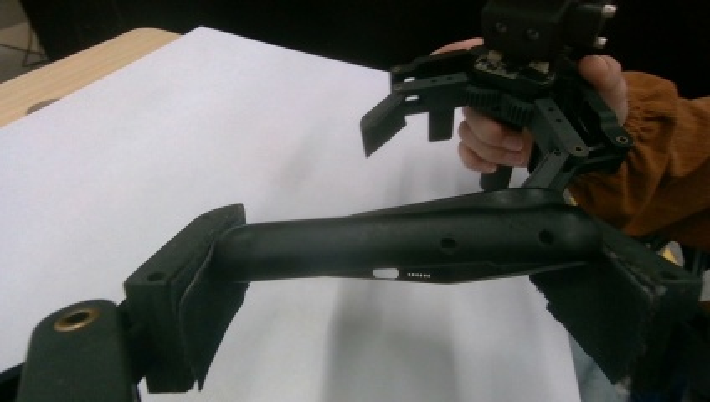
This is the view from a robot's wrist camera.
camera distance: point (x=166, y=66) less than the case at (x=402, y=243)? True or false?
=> False
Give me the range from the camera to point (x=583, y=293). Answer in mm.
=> Maybe 77 millimetres.
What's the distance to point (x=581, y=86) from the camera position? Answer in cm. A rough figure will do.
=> Roughly 20 centimetres.
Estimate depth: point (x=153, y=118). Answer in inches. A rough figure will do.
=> Depth: 15 inches.
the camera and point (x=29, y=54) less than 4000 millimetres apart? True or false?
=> True
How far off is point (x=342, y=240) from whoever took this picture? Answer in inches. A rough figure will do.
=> About 3 inches.
